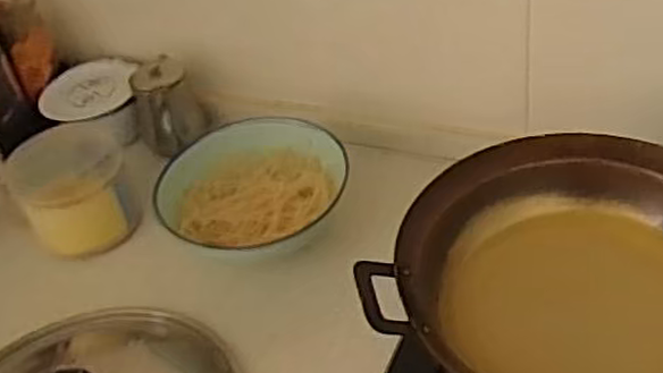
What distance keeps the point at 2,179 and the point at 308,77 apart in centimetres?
40.4

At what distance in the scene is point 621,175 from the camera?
681 mm

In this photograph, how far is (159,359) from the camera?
78.4 cm

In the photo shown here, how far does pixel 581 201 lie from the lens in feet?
2.22

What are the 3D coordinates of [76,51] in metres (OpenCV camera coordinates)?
(-0.329, -0.180, 1.090)

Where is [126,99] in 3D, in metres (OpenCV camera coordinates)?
(-0.258, -0.115, 1.061)

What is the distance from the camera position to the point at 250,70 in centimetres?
106.5

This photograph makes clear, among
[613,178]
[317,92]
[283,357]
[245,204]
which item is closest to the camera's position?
[613,178]

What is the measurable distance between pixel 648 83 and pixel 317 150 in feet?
1.25

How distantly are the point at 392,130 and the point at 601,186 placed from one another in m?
0.29

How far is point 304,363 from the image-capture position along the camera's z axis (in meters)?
0.76

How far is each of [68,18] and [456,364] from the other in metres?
0.77

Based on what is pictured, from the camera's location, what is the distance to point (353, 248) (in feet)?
2.68

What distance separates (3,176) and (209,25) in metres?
0.43

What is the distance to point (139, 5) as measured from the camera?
116.0 centimetres

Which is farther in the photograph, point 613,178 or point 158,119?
point 158,119

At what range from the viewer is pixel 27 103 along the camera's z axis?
104.9 cm

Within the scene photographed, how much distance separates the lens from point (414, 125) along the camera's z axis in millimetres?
921

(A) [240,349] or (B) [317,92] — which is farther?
(B) [317,92]

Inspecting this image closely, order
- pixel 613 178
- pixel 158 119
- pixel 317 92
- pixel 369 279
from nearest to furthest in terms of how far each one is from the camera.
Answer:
pixel 369 279, pixel 613 178, pixel 158 119, pixel 317 92

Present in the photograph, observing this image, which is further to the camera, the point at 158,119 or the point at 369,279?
the point at 158,119

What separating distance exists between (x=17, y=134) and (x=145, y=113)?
0.17 metres

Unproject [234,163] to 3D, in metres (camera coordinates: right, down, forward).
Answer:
(-0.107, -0.027, 0.923)
